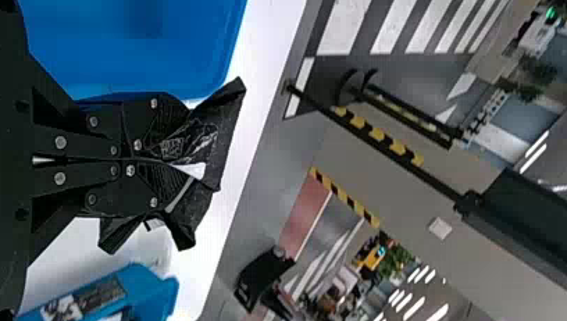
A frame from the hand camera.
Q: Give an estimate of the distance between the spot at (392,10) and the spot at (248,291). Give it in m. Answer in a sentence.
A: As the crow flies, the spot at (392,10) to the spot at (248,291) is 2.99 meters.
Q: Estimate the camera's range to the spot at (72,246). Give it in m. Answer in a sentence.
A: Relative to the camera, the spot at (72,246) sits at a depth of 0.37 meters.
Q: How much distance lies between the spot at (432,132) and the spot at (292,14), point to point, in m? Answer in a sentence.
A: Taking depth into account, the spot at (432,132) and the spot at (292,14) are 1.97 meters apart.
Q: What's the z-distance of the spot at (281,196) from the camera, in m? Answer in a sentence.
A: In camera coordinates, the spot at (281,196) has a depth of 2.81 meters.
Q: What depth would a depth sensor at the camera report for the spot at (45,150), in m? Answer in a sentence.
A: Measured from the camera, the spot at (45,150) is 0.11 meters away.
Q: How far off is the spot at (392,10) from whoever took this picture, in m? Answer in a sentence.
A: The camera depth at the spot at (392,10) is 2.21 meters.
